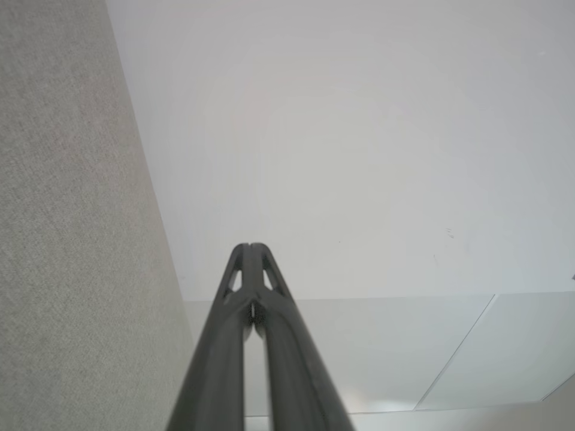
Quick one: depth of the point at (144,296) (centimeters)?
Around 33.7cm.
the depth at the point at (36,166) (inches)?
Around 6.6in.
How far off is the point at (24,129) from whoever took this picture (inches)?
Around 6.2in.
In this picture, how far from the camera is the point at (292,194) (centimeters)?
Around 62.5cm.
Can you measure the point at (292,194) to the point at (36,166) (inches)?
Around 19.3in.
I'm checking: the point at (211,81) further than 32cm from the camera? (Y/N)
Y.
